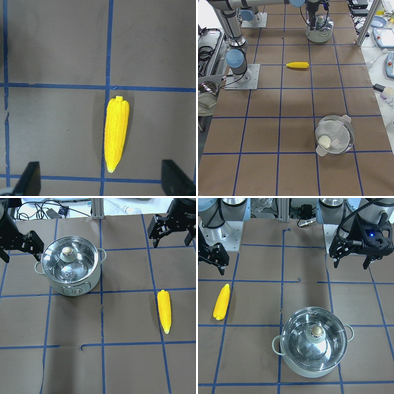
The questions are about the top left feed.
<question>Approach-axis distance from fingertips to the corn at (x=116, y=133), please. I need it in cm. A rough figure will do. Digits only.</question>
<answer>28</answer>
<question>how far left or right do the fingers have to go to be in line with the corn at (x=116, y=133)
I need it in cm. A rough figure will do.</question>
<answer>right: 6</answer>
